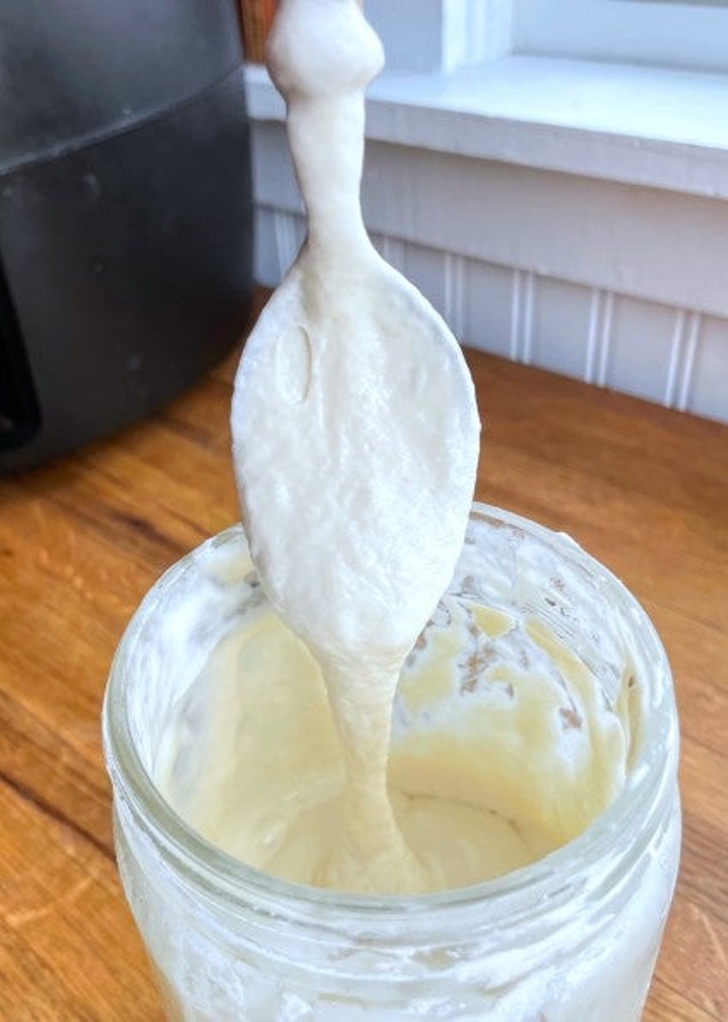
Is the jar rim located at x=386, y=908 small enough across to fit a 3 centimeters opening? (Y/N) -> N
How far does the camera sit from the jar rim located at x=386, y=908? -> 0.261 meters.
